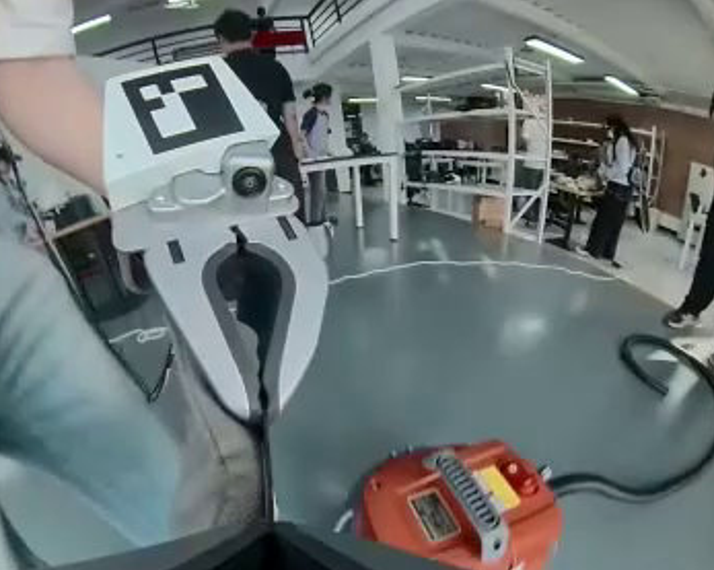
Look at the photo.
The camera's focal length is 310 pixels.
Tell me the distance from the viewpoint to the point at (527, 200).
3.15 m.
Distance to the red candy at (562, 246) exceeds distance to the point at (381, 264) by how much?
I can't find the red candy in this picture.
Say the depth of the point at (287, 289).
0.17 m.
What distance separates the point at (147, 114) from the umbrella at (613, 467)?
The camera can't see the umbrella from here.
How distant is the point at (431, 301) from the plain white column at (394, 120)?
3.18 m.
